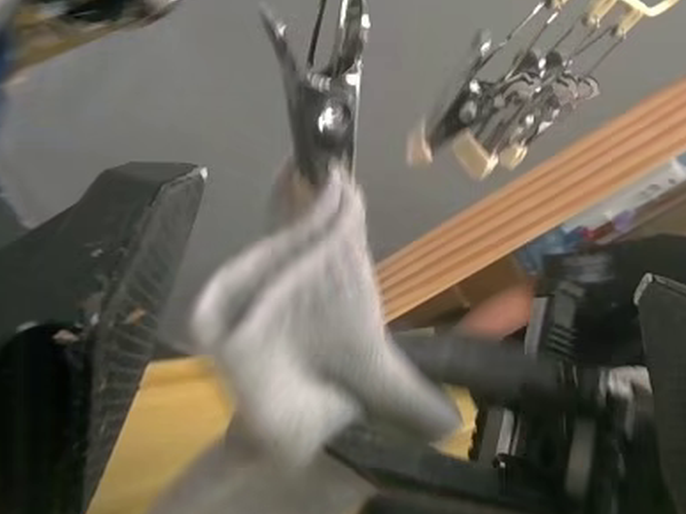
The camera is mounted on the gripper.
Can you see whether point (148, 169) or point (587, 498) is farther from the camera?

point (587, 498)

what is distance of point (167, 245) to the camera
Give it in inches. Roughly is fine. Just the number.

3

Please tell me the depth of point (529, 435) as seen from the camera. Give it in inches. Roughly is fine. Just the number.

7

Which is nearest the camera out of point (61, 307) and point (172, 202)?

point (61, 307)

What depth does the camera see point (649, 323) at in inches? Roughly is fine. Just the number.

4

